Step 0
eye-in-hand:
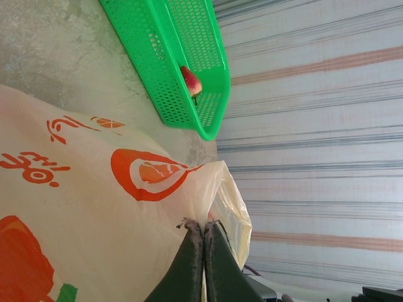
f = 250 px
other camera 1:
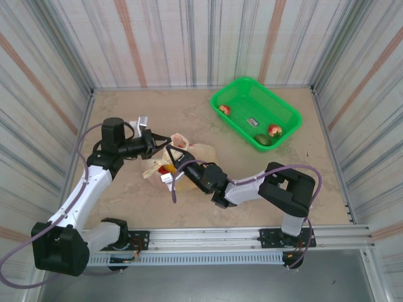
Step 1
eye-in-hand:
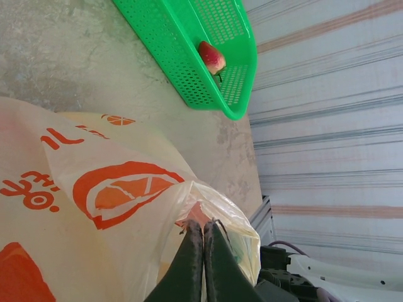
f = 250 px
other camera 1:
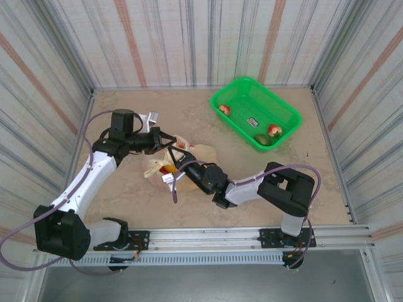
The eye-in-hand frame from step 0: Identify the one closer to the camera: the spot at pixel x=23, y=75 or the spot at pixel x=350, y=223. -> Comparing the spot at pixel x=23, y=75 and the spot at pixel x=350, y=223, the smaller distance from the camera belongs to the spot at pixel x=23, y=75.
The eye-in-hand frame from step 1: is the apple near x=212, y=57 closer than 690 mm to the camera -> Yes.
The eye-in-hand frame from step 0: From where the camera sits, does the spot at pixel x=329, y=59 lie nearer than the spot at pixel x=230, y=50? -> Yes.
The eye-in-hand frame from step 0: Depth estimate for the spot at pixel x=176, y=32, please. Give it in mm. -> The distance from the camera to the spot at pixel x=176, y=32 is 573 mm.
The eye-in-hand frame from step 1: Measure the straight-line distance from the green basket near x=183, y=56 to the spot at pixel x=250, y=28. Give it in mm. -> The direct distance between the green basket near x=183, y=56 and the spot at pixel x=250, y=28 works out to 260 mm.
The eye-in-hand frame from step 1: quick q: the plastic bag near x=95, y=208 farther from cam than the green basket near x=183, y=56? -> No.
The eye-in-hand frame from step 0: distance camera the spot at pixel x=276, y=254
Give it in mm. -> The z-distance from the camera to the spot at pixel x=276, y=254 is 801 mm.
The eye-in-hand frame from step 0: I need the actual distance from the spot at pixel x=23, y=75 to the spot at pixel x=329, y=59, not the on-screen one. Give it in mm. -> A string stretched from the spot at pixel x=23, y=75 to the spot at pixel x=329, y=59 would measure 747 mm.
